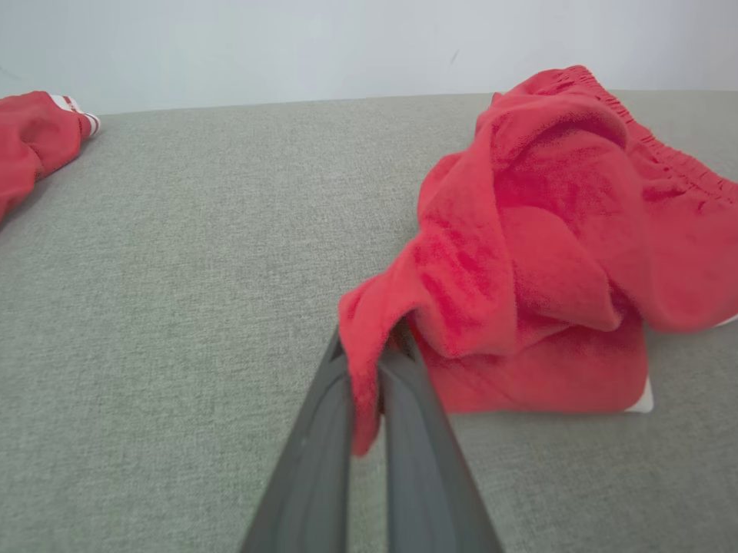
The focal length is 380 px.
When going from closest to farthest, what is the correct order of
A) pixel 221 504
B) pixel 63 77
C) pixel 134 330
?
pixel 221 504 → pixel 134 330 → pixel 63 77

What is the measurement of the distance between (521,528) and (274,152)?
0.272 meters

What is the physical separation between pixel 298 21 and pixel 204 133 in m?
0.274

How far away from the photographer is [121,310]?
0.581 feet

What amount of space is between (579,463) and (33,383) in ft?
0.752

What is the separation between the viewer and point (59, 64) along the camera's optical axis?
1.509ft

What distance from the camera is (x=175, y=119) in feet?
1.129

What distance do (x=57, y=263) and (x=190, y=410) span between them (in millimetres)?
126

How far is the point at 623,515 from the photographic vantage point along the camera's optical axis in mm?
131

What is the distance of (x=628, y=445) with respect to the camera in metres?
0.146

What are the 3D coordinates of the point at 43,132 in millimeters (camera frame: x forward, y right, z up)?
(275, -248, 110)

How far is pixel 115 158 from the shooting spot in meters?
0.283

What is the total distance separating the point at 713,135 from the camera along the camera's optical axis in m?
0.340

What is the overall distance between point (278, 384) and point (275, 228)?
0.322 feet

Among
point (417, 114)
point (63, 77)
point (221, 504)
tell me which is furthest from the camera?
point (63, 77)

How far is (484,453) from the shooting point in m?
0.142

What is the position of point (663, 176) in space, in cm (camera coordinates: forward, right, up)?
(22.4, 17.9, 6.1)

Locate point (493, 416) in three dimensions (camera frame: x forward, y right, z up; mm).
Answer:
(151, 52, -58)

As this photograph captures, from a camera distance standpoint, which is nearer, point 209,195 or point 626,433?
point 626,433

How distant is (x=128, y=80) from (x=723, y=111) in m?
0.719

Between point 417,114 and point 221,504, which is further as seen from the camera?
point 417,114

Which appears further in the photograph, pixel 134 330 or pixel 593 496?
pixel 134 330

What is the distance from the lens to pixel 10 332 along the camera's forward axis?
167mm
